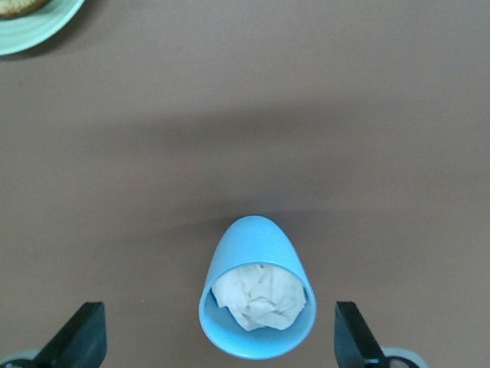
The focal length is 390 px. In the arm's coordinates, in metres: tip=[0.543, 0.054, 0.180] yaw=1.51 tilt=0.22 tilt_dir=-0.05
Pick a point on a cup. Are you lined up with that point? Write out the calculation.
Cup: pixel (255, 241)
Where the gripper would land: (232, 170)
Gap right in the image ≈ 0.017 m
Gap up in the image ≈ -0.033 m
Image right, in the arm's axes = (cos(yaw), sin(yaw)) = (cos(1.51), sin(1.51)) = (0.061, 0.998)
Image up, in the arm's axes = (-sin(yaw), cos(yaw)) = (-0.998, 0.061)
Move = gap right × image right + gap up × image up = 0.017 × (0.061, 0.998) + (-0.033) × (-0.998, 0.061) = (0.034, 0.015) m
Target = tip + move = (0.543, 0.054) + (0.034, 0.015) = (0.577, 0.069) m
Length of the move = √(0.034² + 0.015²) = 0.037 m
Lined up (within 0.02 m)? 0.037 ≥ 0.02, so no
